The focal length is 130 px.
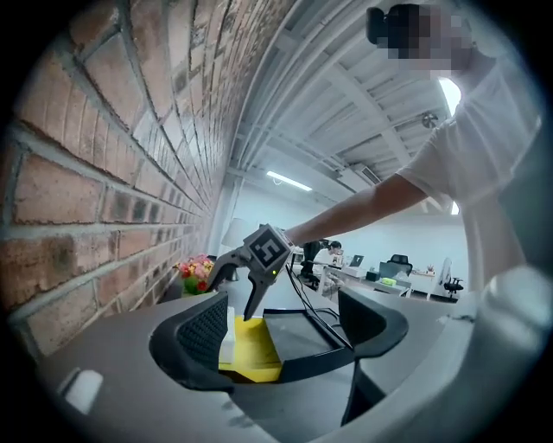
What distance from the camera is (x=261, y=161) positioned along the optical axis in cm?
311.8

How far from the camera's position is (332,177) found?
2899 millimetres

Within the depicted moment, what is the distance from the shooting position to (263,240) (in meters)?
0.231

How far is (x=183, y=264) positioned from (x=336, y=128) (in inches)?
97.99

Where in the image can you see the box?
(257, 347)

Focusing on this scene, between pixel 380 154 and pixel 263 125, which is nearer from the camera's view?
pixel 263 125

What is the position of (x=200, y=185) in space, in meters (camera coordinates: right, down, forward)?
(-0.466, -0.226, 0.712)

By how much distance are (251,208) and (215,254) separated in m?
1.720

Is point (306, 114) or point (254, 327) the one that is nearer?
point (254, 327)

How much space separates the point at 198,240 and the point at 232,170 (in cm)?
252.3

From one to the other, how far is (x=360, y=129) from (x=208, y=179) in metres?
2.236

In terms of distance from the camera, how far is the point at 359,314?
2.28 inches

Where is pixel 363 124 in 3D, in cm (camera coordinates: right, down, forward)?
(127.0, -146.9, 146.8)

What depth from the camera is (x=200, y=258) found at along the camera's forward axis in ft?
1.283

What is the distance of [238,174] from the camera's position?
3.212 metres

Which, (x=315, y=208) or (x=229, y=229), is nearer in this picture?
(x=229, y=229)

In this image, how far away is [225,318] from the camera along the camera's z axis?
79 millimetres

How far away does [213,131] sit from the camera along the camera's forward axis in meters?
0.553
